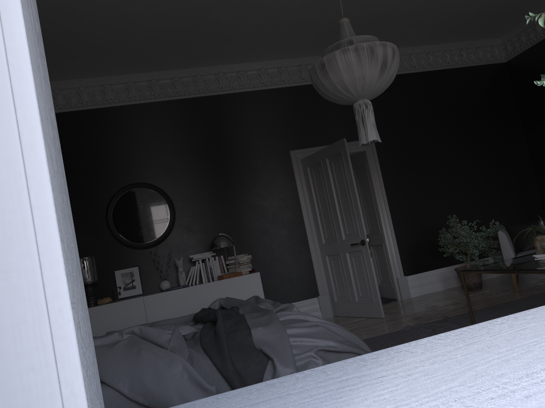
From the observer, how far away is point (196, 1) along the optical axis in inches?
200

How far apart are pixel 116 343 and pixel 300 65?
5495 millimetres

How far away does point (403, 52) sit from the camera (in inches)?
300

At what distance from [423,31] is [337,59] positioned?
405 centimetres

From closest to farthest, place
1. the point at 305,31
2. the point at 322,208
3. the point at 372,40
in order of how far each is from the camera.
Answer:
the point at 372,40 < the point at 305,31 < the point at 322,208

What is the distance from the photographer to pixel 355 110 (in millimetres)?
4080

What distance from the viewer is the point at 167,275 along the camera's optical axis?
6163mm

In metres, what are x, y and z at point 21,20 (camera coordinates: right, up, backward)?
(-0.25, 0.19, -0.47)

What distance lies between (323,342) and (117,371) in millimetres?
1179

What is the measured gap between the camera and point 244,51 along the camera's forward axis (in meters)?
6.57

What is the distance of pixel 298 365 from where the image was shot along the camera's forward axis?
265 centimetres

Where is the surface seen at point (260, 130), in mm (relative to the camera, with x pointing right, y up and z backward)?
(-178, 1228, -7012)

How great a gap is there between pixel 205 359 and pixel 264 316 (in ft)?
1.74

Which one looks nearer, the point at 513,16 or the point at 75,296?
the point at 75,296

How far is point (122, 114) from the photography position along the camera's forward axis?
658cm

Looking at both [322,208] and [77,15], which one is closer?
[77,15]

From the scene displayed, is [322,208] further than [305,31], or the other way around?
[322,208]

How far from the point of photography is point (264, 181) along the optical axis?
22.7 feet

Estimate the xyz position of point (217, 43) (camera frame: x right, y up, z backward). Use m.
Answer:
(-0.72, 2.22, -6.16)

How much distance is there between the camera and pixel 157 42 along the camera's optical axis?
5810mm

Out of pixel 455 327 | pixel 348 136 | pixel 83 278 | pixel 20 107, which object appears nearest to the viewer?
pixel 20 107

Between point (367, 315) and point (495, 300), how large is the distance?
157 centimetres

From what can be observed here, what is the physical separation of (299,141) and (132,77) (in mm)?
2549
